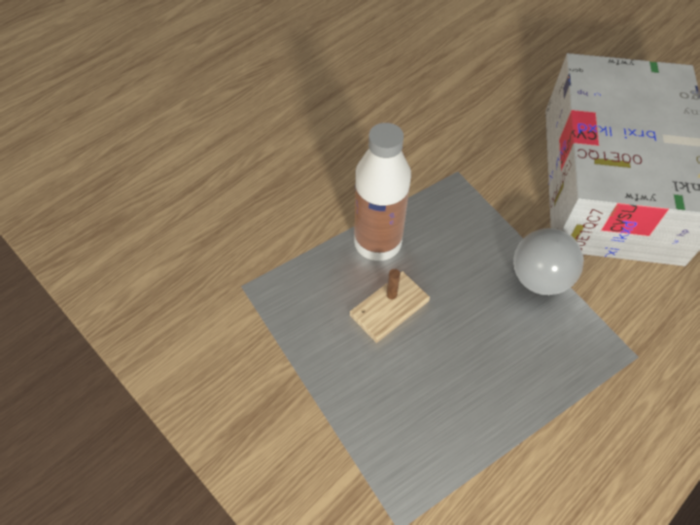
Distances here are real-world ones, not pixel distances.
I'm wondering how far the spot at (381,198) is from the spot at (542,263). 0.168 m
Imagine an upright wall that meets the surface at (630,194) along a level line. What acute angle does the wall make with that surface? 90°
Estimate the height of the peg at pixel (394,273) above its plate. 0.041 m
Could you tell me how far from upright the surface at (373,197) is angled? 0°
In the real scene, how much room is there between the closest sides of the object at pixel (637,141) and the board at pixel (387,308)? 0.151 m
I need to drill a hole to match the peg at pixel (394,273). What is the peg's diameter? 0.011 m
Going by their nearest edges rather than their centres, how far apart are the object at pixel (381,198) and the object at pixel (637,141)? 0.162 m
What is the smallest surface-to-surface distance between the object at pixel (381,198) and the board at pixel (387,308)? 0.025 m
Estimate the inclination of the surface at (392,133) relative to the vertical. 90°
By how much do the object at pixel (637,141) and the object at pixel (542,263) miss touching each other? 0.007 m
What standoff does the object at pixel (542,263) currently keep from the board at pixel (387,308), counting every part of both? 0.090 m
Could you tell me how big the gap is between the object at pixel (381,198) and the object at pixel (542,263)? 0.116 m
